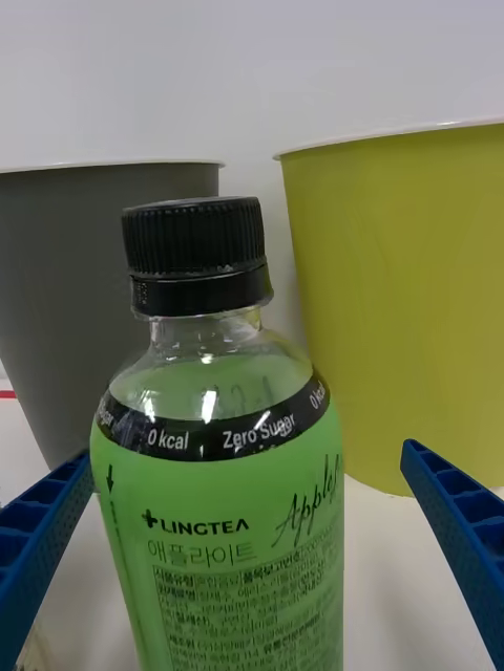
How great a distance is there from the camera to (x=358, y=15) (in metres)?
0.32

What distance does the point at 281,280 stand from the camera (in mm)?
412

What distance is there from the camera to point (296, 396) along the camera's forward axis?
0.09 metres

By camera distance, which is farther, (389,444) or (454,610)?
(389,444)

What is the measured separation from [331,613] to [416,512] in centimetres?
19.2

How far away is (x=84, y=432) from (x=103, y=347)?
2.72 inches

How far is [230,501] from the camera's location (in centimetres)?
7.7

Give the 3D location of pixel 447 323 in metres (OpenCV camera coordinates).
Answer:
(0.108, -0.007, 0.224)

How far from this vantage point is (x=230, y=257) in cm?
8.0

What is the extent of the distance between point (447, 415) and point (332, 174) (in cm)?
15.8

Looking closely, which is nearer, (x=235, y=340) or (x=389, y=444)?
(x=235, y=340)

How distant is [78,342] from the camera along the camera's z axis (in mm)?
250

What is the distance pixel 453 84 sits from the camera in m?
0.32

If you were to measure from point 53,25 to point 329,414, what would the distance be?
0.43 meters

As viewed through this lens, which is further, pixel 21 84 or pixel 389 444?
pixel 21 84

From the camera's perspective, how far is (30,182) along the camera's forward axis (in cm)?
20.6

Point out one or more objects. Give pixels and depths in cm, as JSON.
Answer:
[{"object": "gray bin", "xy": [74, 284], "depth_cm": 23.4}, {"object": "light green bin", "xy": [421, 295], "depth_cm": 22.1}, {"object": "green-labelled plastic bottle", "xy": [225, 482], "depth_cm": 7.7}]

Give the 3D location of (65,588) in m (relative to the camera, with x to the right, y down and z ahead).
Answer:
(-0.107, 0.146, 0.235)
